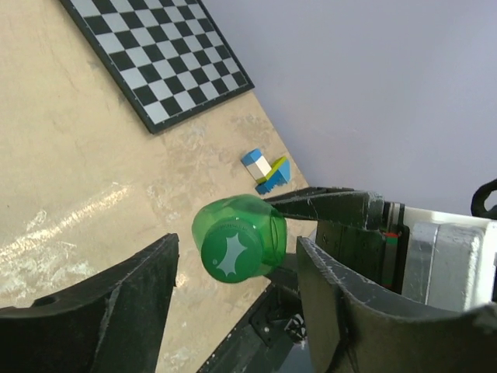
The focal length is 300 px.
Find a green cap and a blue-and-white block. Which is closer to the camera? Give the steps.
Green cap: at (231, 250), depth ≈ 14.4 cm
Blue-and-white block: at (254, 161), depth ≈ 65.0 cm
Depths: 14.4 < 65.0
Closer: green cap
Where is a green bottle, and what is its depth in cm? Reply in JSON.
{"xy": [238, 231], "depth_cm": 14.4}
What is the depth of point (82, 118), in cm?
48.1
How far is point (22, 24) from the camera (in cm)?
46.5
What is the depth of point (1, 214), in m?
0.38
